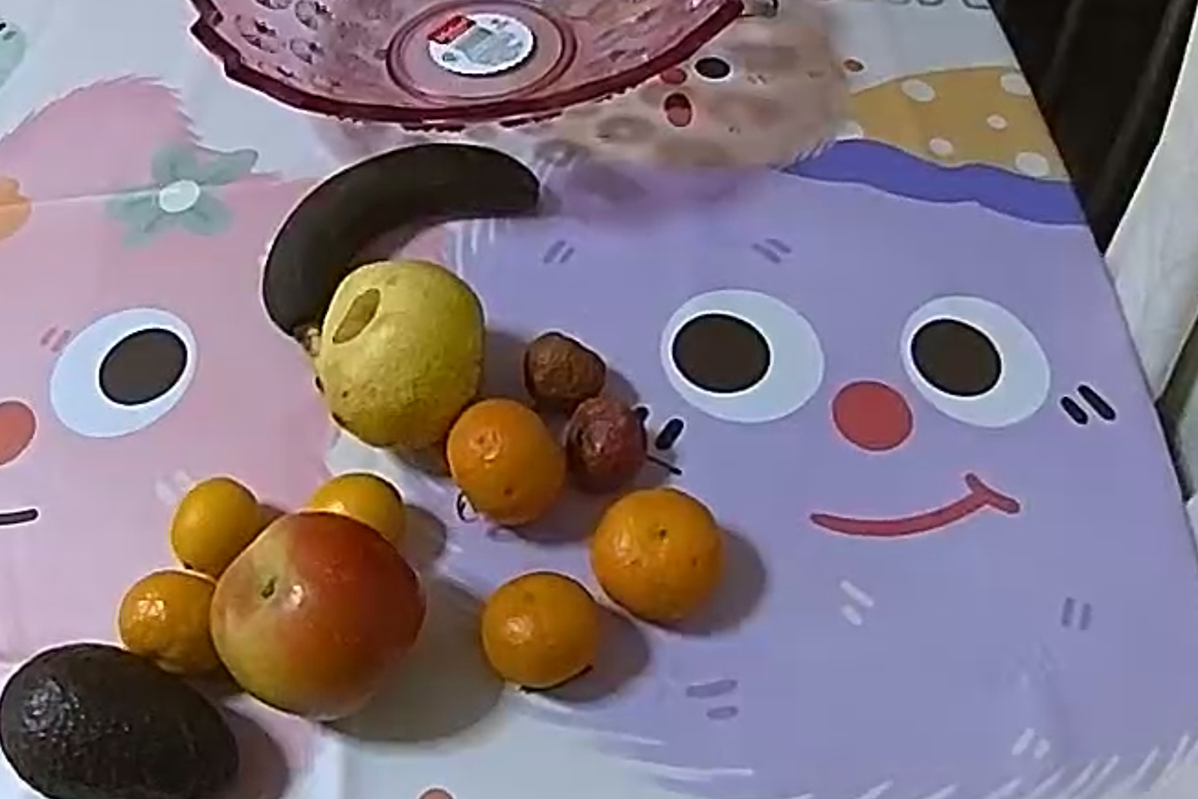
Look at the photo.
Considering only the image's vertical axis, to reach the bowl at 478,8, which way does the pear at 405,351 need to move? Format: JSON
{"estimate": "up"}
The apple at 322,614: which way does the avocado at 114,728 have to move to get there, right or left? Format: JSON
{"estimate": "right"}
quick one: does the bowl at 478,8 move right or left to get to the avocado at 114,728? Format: JSON
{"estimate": "left"}
To get the pear at 405,351 to the avocado at 114,728, which way does it have to go in the frame: down or up? Format: JSON
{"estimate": "down"}
